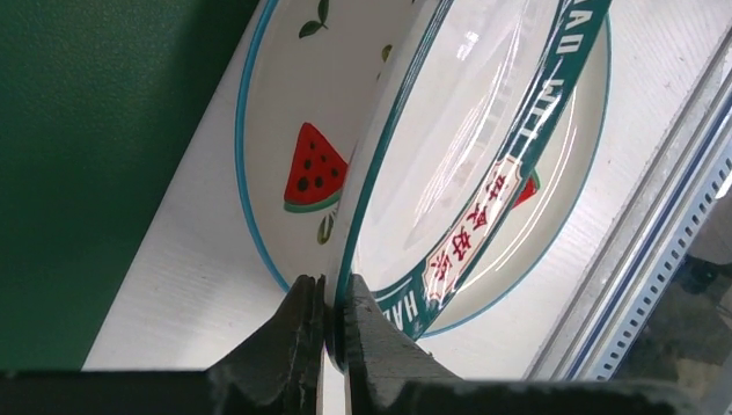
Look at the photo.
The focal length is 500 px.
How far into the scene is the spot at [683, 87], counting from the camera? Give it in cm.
About 35.2 cm from the camera.
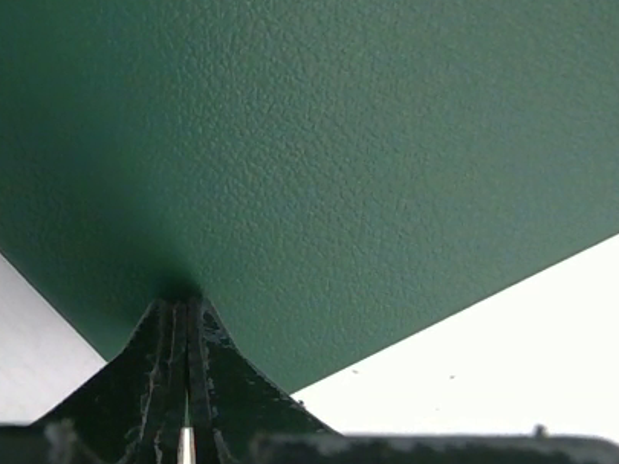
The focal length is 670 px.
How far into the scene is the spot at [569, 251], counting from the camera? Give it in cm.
About 16.3 cm from the camera.
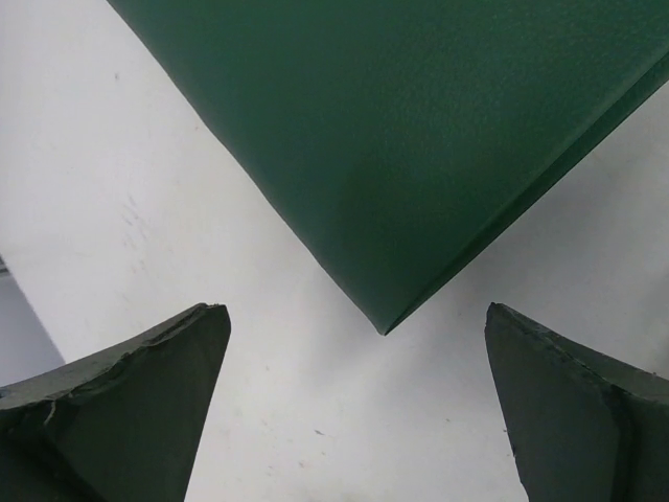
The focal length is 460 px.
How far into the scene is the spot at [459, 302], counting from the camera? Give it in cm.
About 17.8 cm from the camera.
